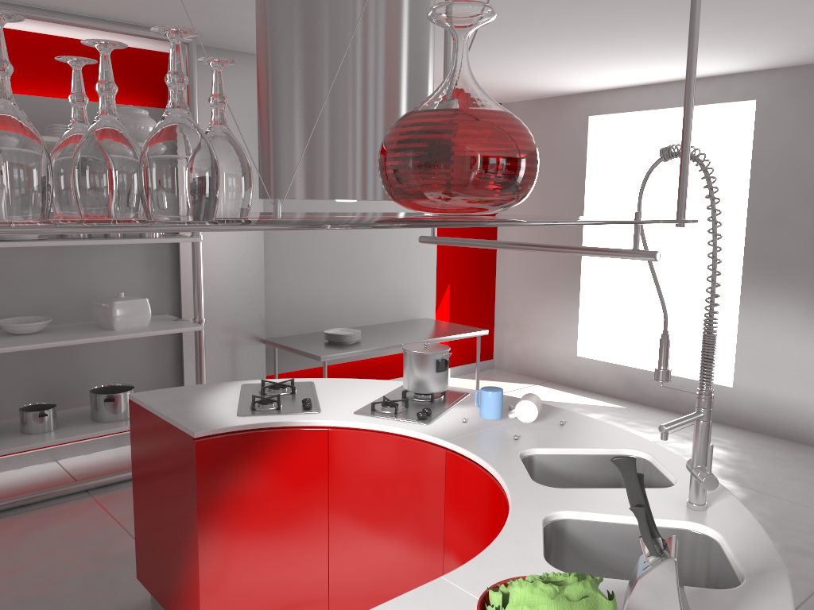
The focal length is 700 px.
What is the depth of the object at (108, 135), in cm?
58.6
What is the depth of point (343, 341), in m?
4.900
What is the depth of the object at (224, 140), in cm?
65.2
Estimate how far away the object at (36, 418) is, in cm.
378.0
